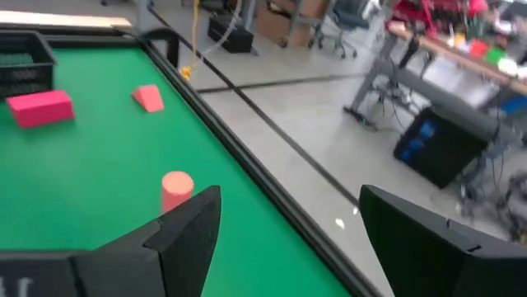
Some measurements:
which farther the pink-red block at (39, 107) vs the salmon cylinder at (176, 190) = pink-red block
